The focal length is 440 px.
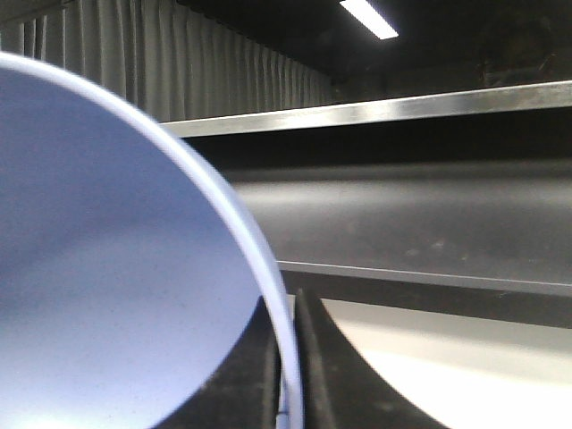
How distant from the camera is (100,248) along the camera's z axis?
0.503 feet

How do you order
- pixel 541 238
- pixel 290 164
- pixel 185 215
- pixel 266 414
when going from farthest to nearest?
pixel 290 164 > pixel 541 238 > pixel 185 215 > pixel 266 414

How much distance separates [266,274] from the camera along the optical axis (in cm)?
9.1

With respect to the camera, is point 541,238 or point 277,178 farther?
point 277,178

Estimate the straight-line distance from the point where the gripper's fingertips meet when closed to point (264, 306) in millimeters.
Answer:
19

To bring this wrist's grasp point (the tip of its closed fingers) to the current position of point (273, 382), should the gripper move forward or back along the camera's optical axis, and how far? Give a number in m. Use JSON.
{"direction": "back", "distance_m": 0.044}

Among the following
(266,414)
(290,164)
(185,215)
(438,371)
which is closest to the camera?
(266,414)

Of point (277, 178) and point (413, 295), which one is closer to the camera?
point (413, 295)

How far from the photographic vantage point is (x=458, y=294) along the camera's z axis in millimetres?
282

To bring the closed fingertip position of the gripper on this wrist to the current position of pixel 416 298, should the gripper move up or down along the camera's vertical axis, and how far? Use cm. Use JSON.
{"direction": "down", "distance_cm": 3.1}

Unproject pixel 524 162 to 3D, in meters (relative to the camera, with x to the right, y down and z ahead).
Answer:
(0.161, -0.030, 0.303)

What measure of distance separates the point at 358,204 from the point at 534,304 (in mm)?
139

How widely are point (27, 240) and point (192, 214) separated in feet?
0.201

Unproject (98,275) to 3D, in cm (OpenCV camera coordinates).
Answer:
(-6.7, 2.5, 15.4)

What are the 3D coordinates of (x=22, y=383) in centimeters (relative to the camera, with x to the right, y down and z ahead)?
(-9.2, 6.2, 15.2)

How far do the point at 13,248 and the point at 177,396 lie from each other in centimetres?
7.5

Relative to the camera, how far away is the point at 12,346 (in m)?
0.153

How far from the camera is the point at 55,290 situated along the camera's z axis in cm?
15.5

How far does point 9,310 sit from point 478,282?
24.8 cm

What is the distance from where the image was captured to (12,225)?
5.75 inches

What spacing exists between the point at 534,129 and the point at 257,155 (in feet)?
0.716

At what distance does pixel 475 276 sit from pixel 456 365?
0.300 feet

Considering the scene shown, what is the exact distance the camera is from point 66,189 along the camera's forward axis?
143mm

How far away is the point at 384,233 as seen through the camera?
1.085ft

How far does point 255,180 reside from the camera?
0.400 metres

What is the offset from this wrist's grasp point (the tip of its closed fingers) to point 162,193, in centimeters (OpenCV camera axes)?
(-4.0, -3.5, 1.9)

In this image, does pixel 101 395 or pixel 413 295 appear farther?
pixel 413 295
